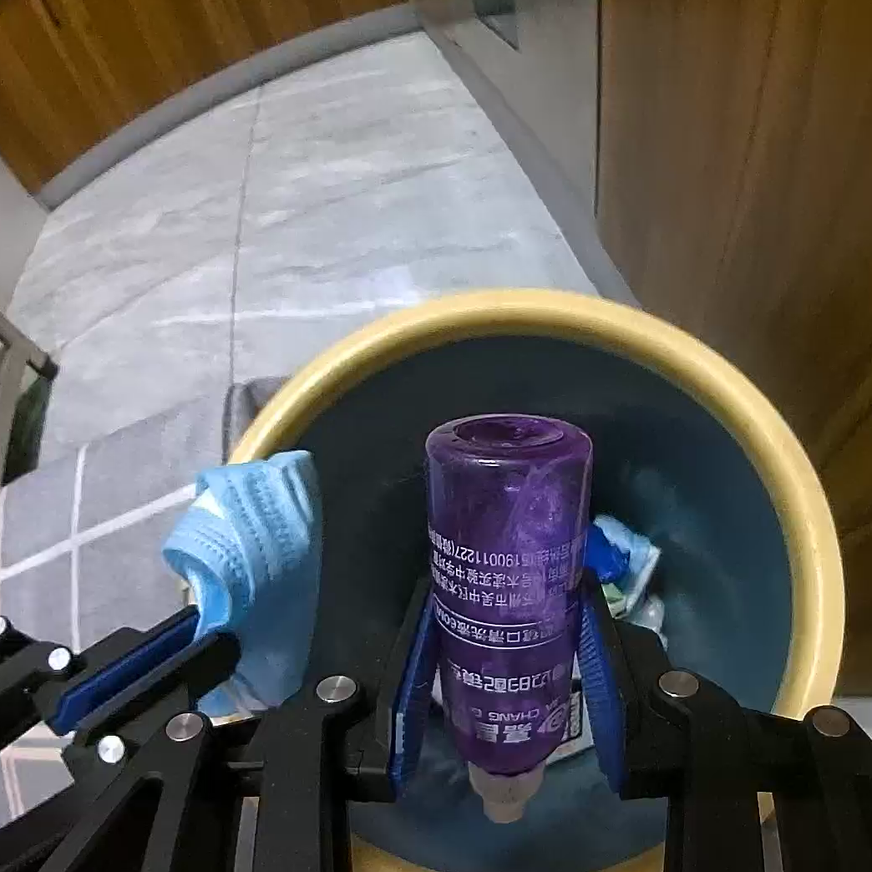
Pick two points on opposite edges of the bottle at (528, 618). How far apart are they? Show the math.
True size ≈ 3.0 cm
Endpoints: (435, 618), (580, 618)
Apparent size = 580 - 435 = 145 px
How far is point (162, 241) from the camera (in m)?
0.712
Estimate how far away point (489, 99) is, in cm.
65.1
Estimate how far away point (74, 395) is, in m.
0.594
